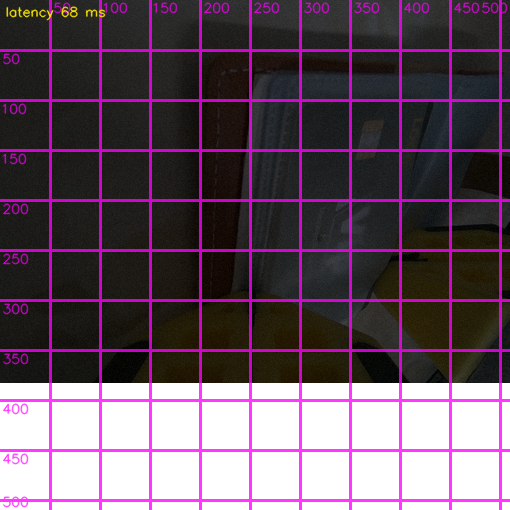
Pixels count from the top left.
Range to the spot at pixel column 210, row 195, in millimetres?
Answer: The estimated depth of the spot at pixel column 210, row 195 from the camera is 70 mm.
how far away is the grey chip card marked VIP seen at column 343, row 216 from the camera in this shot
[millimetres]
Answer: The grey chip card marked VIP seen at column 343, row 216 has a depth from the camera of 94 mm.
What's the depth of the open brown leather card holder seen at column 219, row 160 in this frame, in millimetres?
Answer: From where the picture was taken, the open brown leather card holder seen at column 219, row 160 is about 67 mm away.
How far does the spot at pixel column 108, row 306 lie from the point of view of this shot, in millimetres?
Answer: In camera coordinates, the spot at pixel column 108, row 306 has a depth of 70 mm.
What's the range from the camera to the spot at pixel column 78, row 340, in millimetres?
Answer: From the lens, the spot at pixel column 78, row 340 is about 68 mm away.
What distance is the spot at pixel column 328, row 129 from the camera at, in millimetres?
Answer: The spot at pixel column 328, row 129 lies at roughly 76 mm from the camera.
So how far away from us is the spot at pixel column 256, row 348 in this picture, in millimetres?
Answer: The spot at pixel column 256, row 348 has a depth from the camera of 62 mm.
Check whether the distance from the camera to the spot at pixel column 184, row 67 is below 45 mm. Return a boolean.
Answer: false
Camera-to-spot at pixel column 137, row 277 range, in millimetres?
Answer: The spot at pixel column 137, row 277 sits 72 mm from the camera.
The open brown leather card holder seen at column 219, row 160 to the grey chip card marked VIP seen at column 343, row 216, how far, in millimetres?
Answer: The open brown leather card holder seen at column 219, row 160 and the grey chip card marked VIP seen at column 343, row 216 are 46 mm apart.
